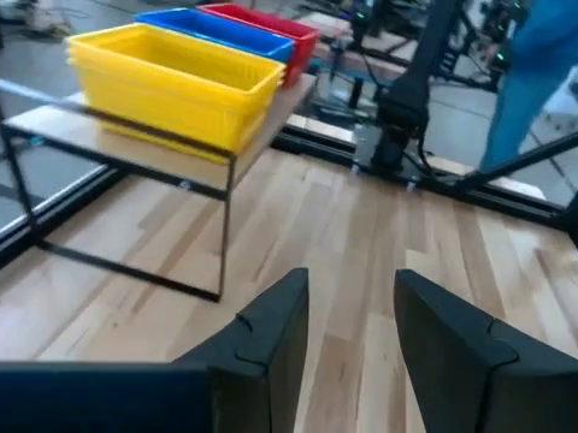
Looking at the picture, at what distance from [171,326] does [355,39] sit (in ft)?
5.257

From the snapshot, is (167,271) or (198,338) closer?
(198,338)

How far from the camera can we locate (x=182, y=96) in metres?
0.316

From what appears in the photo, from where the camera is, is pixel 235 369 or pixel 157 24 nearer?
pixel 235 369

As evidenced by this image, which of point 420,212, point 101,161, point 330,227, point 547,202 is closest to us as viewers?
point 101,161

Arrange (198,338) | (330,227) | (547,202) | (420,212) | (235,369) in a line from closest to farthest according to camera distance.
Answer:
(235,369), (198,338), (330,227), (420,212), (547,202)

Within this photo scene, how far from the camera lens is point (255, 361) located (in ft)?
0.193

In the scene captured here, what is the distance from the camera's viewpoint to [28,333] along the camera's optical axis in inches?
13.75

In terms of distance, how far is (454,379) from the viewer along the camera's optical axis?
0.068 m

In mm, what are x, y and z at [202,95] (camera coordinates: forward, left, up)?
(310, 66, 94)

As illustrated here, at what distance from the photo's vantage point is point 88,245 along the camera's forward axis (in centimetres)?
44.8

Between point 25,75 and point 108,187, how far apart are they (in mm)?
2988

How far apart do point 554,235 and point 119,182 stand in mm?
738

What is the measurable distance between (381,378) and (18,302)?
0.344 metres

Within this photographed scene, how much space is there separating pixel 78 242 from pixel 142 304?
0.118m

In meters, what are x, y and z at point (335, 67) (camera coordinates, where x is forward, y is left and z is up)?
(1.664, -0.201, 0.637)

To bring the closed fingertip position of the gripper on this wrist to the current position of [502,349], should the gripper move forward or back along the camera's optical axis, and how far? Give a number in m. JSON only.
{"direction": "back", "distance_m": 0.048}

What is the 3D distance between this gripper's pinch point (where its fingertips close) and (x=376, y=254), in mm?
435

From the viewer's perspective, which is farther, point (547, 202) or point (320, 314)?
point (547, 202)

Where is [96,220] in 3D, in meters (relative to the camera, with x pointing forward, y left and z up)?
(0.485, 0.228, -0.005)

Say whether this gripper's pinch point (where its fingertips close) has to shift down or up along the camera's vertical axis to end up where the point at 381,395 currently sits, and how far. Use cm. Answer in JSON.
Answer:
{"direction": "down", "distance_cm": 14.7}

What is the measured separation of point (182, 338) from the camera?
371 millimetres

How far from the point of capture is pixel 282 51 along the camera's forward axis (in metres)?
0.446

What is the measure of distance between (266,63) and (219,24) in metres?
0.162

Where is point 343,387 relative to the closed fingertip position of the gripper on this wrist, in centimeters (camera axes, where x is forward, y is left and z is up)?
(24.8, -3.1, -13.9)

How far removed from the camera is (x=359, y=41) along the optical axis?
5.444 feet

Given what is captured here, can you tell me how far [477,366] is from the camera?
6.0 centimetres
